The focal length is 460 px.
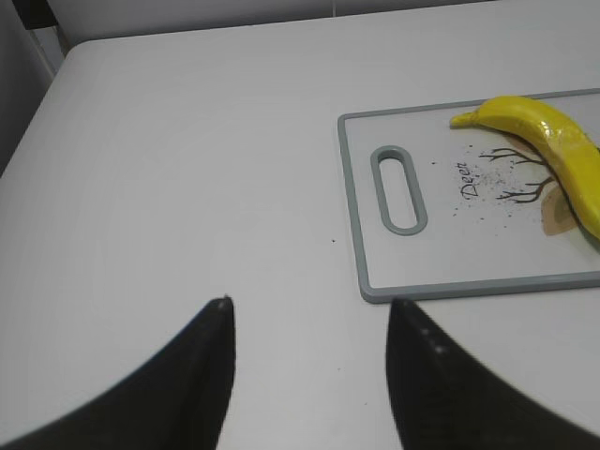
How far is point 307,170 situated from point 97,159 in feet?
0.766

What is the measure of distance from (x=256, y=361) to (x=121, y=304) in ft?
0.425

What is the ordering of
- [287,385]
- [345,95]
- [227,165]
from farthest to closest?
[345,95], [227,165], [287,385]

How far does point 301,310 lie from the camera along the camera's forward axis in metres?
0.371

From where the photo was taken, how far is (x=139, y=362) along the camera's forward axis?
357 mm

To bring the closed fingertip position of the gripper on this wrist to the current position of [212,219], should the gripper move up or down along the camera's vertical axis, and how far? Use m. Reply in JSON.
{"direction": "up", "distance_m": 0.024}

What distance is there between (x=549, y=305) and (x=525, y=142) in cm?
17.3

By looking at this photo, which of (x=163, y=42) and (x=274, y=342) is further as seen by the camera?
(x=163, y=42)

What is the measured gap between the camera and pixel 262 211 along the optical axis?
439 mm

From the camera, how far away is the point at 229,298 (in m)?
0.384

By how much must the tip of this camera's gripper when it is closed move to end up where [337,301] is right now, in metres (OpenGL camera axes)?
(0.026, -0.041, -0.253)

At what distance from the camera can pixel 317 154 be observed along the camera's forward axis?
480 millimetres

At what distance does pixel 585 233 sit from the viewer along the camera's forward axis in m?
0.384

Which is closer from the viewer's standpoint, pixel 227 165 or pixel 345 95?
pixel 227 165

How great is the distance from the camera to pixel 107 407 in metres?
0.071

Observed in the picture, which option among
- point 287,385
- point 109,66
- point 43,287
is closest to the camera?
point 287,385

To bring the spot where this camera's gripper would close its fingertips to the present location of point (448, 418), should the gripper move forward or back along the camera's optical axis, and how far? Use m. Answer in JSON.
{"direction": "back", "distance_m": 0.045}

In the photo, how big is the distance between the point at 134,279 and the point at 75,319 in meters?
0.054

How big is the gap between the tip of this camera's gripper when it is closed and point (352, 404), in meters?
0.230

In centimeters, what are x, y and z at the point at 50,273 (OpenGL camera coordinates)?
(-22.6, -5.5, -41.6)

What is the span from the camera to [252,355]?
1.154 ft

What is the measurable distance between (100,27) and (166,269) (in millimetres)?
440

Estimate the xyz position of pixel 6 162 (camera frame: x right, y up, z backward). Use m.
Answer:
(-0.375, 0.062, -0.588)

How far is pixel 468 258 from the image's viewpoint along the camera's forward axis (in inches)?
14.99

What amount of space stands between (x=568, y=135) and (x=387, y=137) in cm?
16.2

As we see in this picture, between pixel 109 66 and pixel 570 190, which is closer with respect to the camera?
pixel 570 190

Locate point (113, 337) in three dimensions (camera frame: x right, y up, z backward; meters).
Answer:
(-0.151, -0.101, -0.371)
